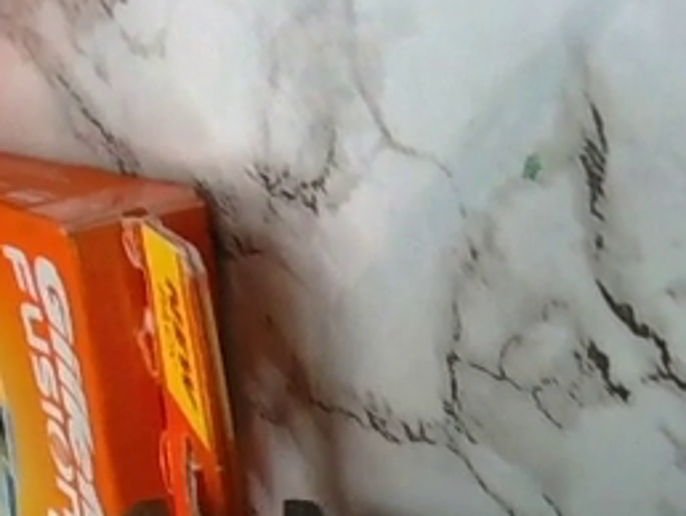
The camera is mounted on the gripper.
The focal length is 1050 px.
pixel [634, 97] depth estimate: 0.101 m.
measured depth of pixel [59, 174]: 0.189 m.
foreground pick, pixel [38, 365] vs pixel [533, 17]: Pixel [533, 17].
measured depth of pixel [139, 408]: 0.156 m.
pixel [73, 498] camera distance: 0.175 m.
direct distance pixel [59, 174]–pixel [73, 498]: 0.058 m.
